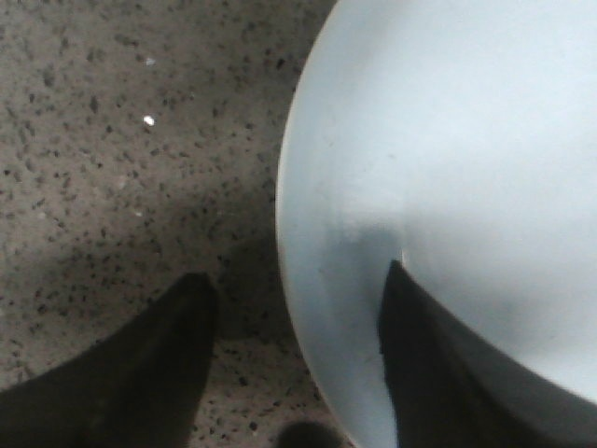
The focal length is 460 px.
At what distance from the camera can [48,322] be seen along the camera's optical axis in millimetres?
128

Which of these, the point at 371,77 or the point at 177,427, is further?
the point at 371,77

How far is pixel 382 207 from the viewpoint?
0.412ft

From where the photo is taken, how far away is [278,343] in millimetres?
129

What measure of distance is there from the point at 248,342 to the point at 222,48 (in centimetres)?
8.2

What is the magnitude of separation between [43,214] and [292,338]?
77 mm

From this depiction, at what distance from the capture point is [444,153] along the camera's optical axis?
0.13 m

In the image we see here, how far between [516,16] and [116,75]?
11.0cm

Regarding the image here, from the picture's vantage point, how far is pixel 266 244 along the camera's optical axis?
0.13 m

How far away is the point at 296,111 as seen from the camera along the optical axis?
111mm

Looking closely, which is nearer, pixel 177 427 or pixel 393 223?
pixel 177 427

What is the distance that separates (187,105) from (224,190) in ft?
0.08

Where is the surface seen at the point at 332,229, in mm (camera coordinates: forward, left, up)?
(121, -9, -7)

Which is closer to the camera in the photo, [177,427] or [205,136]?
[177,427]

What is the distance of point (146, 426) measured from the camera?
0.271 feet

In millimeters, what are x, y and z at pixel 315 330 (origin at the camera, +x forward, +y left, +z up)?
(121, -4, -34)

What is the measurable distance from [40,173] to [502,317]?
134mm

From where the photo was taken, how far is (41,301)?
0.13 m

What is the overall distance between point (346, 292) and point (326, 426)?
0.132ft

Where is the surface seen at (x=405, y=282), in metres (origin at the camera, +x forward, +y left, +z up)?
(0.110, -0.025, -0.019)

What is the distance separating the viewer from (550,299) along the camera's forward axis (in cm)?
13.0
